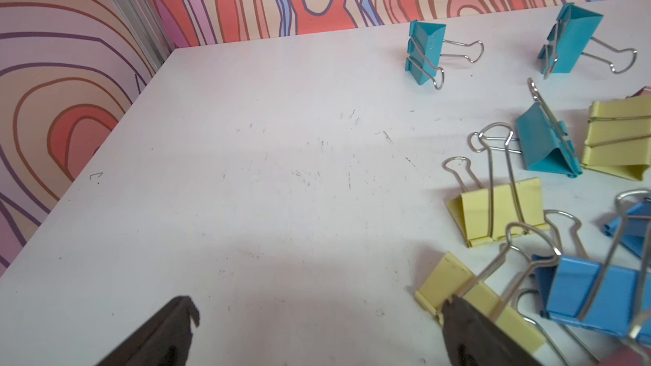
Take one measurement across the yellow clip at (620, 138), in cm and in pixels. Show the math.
True size ≈ 5.2 cm
Edge pixels: (614, 175), (628, 98)
Apparent size = √((628 − 614)² + (175 − 98)²) = 78 px
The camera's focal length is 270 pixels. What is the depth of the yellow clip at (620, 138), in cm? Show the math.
Distance from the camera = focal length × true size / apparent size = 270 × 5.2 / 78 = 18.0 cm
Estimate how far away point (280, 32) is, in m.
0.430
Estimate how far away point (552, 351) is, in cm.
13.6
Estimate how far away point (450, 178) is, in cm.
20.6
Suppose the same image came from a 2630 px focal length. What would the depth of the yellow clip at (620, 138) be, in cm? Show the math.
Distance from the camera = focal length × true size / apparent size = 2630 × 5.2 / 78 = 175.3 cm
